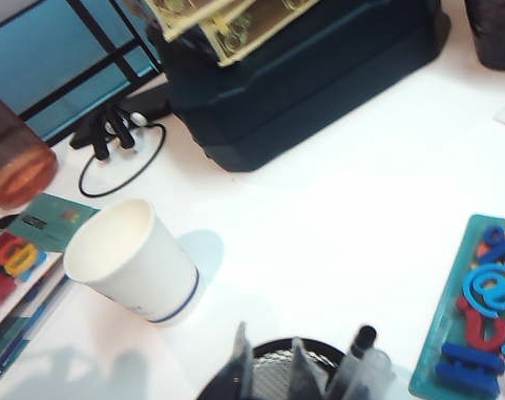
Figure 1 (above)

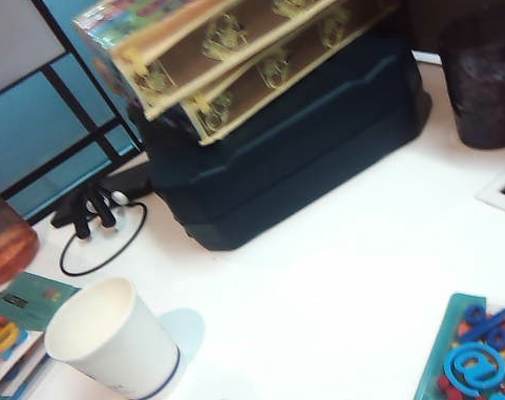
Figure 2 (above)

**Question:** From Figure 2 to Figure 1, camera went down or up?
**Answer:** Down.

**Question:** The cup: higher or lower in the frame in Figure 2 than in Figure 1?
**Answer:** Lower.

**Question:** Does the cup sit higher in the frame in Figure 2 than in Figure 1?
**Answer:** No.

